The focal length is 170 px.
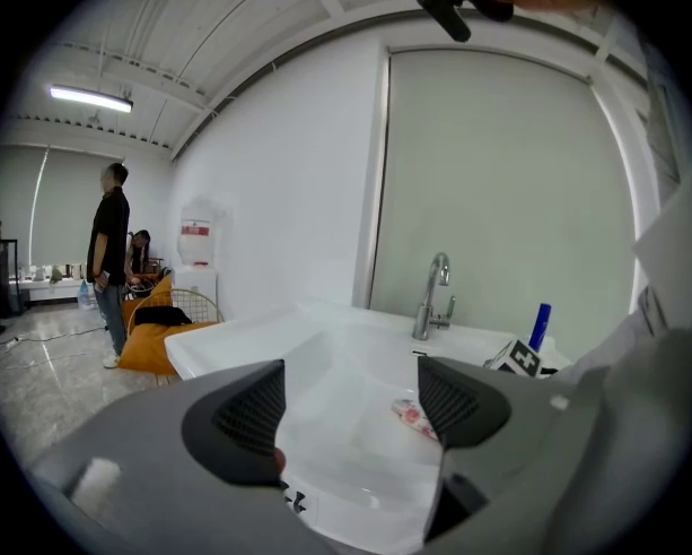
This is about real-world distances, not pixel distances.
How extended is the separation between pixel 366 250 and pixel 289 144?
70.5 centimetres

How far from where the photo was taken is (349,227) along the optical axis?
0.615 meters

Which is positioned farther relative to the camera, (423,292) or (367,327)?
(423,292)

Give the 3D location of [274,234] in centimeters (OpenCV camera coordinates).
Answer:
(-34.5, -20.8, 77.7)

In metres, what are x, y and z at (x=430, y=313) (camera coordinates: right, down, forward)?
(0.246, 0.106, 0.459)

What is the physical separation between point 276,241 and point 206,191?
1181mm

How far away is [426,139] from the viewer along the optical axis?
62.6 centimetres

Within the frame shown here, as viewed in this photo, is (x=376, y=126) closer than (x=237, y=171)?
Yes

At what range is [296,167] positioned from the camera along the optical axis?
71.7cm

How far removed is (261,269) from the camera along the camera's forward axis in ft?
2.713

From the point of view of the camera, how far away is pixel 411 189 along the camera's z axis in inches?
26.40

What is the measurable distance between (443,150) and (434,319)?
28.88 inches

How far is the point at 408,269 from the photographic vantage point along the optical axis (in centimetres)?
68.7

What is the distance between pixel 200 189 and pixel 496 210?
2.247 metres

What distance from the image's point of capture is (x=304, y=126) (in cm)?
69.9

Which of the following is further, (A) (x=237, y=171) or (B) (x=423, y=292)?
(A) (x=237, y=171)

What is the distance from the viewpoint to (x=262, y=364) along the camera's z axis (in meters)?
0.075

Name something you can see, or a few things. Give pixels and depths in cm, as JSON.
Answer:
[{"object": "bottle", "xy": [411, 416], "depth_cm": 29.5}]
